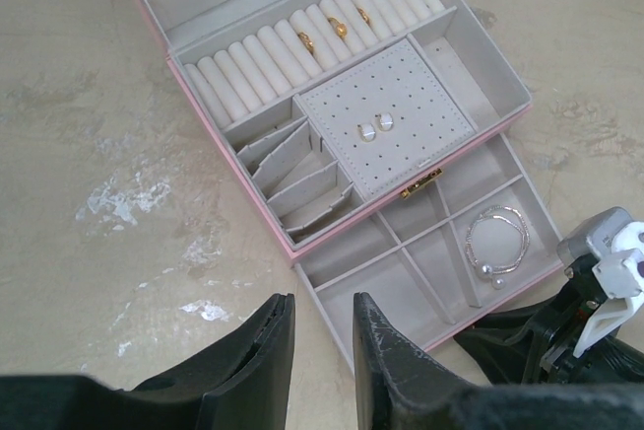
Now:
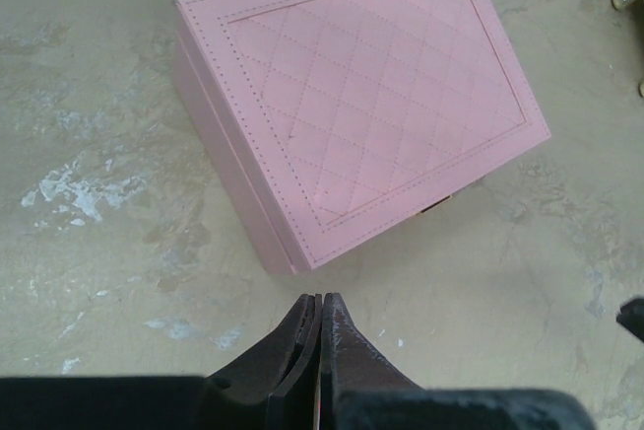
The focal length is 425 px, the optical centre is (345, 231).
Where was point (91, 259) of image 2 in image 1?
[131, 257]
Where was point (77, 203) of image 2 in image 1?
[116, 212]
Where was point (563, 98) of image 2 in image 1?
[598, 27]
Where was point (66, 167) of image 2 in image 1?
[105, 184]
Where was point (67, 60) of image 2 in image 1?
[98, 99]
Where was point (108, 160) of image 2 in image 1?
[137, 173]
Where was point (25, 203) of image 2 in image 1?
[78, 218]
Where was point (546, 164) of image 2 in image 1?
[586, 101]
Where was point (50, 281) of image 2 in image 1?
[102, 279]
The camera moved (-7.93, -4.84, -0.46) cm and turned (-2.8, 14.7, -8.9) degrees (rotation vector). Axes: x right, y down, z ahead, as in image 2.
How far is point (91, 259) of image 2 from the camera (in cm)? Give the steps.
Same point in image 1: (131, 257)
Lens distortion: small
Without the rotation = (131, 257) rotated by (2.8, -14.7, 8.9) degrees = (-30, 190)
Disparity in x = -30 - 91 = -121 px
Pixels from centre = -30 - 345 = -375 px
Depth = (focal length · move right - pixels from centre · move ahead) / disparity = (425 · (-7.93) - (-375) · (-0.46)) / (-121) = (-3370.25 - 172.5) / (-121) = -3542.75 / (-121) = 29.3 cm
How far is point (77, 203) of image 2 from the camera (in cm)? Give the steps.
Same point in image 1: (116, 212)
Lens distortion: small
Without the rotation = (116, 212) rotated by (2.8, -14.7, 8.9) degrees = (-44, 133)
Disparity in x = -44 - 77 = -121 px
Pixels from centre = -44 - 345 = -389 px
Depth = (focal length · move right - pixels from centre · move ahead) / disparity = (425 · (-7.93) - (-389) · (-0.46)) / (-121) = (-3370.25 - 178.94) / (-121) = -3549.19 / (-121) = 29.3 cm
